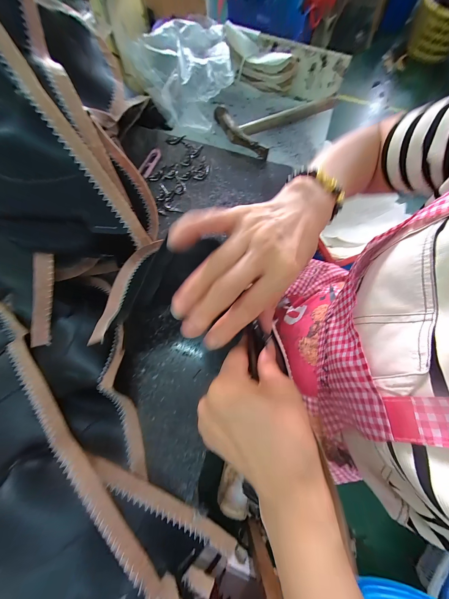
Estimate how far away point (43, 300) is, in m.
0.249
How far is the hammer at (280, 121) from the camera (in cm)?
47.7
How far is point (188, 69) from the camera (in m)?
0.396
